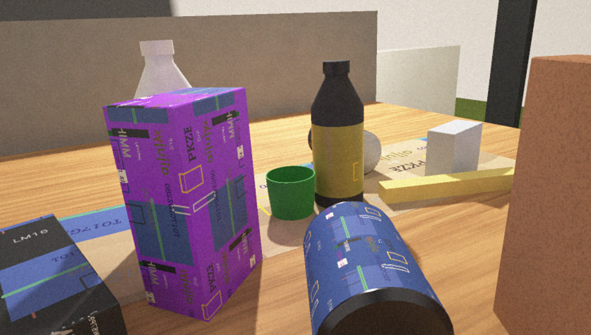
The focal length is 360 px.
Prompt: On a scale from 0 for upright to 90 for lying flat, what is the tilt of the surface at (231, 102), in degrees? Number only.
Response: 0

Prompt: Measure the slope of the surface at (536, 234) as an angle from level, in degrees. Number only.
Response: 90

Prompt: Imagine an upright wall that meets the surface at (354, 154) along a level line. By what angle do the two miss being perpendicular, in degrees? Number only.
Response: 90

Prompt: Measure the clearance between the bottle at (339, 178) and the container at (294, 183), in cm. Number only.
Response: 0.5

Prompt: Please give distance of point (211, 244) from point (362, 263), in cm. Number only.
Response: 11.4

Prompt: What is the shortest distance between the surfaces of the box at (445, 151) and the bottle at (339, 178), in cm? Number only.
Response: 10.1

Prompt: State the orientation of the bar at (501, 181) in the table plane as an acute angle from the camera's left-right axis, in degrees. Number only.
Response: 9

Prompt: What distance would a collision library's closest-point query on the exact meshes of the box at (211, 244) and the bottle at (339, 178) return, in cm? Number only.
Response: 12.0

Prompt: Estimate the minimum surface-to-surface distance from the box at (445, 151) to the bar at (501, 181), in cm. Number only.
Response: 0.4

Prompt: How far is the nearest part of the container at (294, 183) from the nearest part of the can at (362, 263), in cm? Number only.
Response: 10.9

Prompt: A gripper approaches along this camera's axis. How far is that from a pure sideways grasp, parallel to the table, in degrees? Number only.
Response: 19

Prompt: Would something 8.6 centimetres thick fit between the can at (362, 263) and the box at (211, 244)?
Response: No

